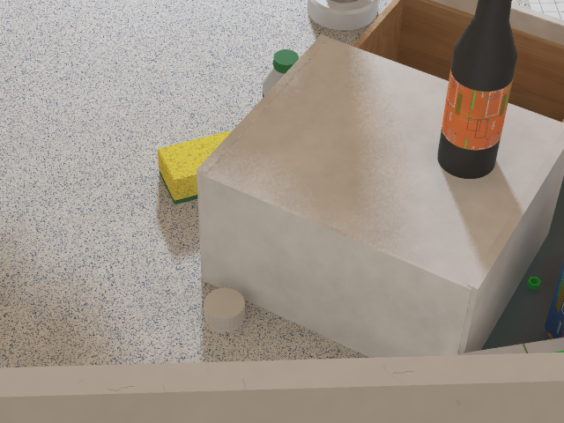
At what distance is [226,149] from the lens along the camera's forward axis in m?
1.211

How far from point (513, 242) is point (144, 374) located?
0.596m

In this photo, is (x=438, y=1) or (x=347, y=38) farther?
(x=347, y=38)

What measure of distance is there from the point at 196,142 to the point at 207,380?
77.5 centimetres

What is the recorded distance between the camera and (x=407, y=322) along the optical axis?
1.163m

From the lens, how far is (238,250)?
4.047ft

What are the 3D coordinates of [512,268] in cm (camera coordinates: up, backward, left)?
(-5.9, -122.1, -24.1)

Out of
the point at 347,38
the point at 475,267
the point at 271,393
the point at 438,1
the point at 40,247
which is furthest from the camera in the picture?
the point at 347,38

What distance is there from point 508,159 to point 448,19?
0.318 m

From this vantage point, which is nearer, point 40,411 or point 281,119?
point 40,411

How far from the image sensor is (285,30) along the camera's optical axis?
1630 mm

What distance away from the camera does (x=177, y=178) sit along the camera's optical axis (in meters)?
1.361

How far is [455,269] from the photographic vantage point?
1.101 meters

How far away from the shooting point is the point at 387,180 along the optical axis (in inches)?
46.61

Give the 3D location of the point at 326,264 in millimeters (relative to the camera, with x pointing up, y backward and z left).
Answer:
(-53, -1172, -45)

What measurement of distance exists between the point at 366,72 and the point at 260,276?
0.260 metres

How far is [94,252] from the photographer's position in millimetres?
1331
